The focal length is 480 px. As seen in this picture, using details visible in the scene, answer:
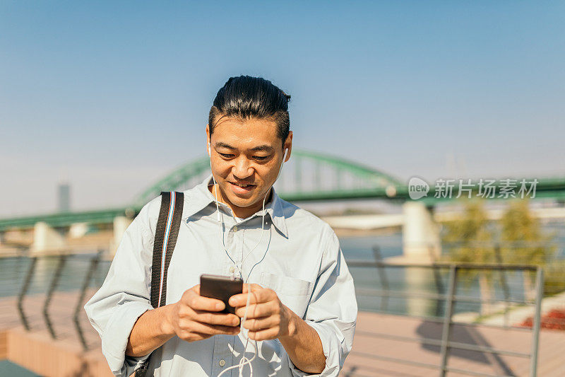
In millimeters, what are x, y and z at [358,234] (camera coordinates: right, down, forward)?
(7540, 4559, 47469)

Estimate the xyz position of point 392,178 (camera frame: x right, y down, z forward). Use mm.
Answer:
(11201, -1008, 48750)

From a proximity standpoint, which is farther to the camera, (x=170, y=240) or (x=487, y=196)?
(x=487, y=196)

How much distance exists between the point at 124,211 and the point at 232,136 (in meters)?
36.2

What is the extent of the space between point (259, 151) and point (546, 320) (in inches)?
281

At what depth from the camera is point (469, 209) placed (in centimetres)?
1767

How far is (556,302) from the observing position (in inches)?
343

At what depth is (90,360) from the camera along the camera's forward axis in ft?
15.0

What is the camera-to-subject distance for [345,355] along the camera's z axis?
4.18 ft

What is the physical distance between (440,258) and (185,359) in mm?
18565

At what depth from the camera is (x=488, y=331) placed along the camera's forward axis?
6.24 meters

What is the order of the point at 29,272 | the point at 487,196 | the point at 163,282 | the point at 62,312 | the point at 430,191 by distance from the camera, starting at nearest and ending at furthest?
the point at 163,282, the point at 29,272, the point at 62,312, the point at 487,196, the point at 430,191

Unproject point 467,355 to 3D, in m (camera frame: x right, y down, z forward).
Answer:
(1.93, 1.74, 5.00)

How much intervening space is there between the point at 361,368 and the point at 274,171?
396cm

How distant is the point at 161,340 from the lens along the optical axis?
111 cm

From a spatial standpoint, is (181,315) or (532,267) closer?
(181,315)

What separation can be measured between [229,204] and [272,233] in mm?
150

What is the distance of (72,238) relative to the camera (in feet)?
134

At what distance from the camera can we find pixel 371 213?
3450cm

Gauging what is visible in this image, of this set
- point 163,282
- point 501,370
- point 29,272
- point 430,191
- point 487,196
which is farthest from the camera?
point 430,191

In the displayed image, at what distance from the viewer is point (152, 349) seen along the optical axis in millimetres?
1140

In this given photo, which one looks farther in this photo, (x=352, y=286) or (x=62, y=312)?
(x=62, y=312)

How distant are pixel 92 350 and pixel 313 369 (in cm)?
434
